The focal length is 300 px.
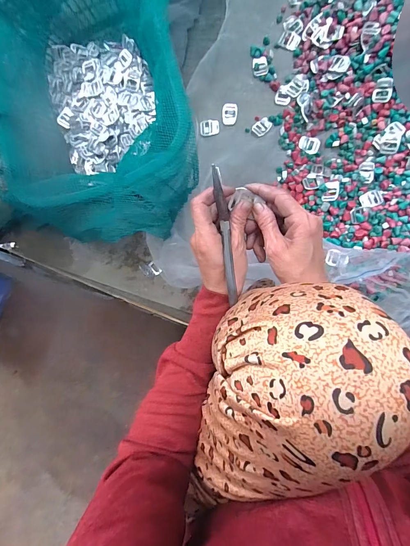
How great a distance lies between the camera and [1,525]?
2.901 feet

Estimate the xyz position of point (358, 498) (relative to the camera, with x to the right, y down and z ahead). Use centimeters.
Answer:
(11.0, 16.1, 21.2)

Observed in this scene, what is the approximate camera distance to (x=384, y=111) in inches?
21.37

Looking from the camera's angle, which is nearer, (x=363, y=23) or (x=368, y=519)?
(x=368, y=519)

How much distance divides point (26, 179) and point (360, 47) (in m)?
0.646

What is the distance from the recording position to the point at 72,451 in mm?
845

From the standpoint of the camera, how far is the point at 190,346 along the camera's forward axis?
32.8 centimetres

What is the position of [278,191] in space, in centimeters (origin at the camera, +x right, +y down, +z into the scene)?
(7.3, -8.2, 29.6)

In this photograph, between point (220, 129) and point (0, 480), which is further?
point (0, 480)

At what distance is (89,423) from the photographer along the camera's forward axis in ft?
2.700

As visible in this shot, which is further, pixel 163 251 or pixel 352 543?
pixel 163 251

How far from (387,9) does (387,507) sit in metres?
0.698

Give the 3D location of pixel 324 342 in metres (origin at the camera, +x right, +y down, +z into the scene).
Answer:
(0.061, 0.035, 0.151)

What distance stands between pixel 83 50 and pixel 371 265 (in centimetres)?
70.8

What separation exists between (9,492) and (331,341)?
1143mm

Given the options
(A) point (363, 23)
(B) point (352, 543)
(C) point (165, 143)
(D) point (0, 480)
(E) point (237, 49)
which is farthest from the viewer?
(D) point (0, 480)

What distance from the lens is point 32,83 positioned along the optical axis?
60.0cm

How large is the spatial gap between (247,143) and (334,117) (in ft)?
0.559

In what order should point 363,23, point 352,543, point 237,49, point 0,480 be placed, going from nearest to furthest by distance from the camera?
point 352,543
point 363,23
point 237,49
point 0,480

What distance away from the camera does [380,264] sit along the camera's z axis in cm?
46.0

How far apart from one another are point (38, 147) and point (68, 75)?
18.7 centimetres

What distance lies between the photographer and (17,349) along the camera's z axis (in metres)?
0.852

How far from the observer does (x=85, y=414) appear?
822 millimetres
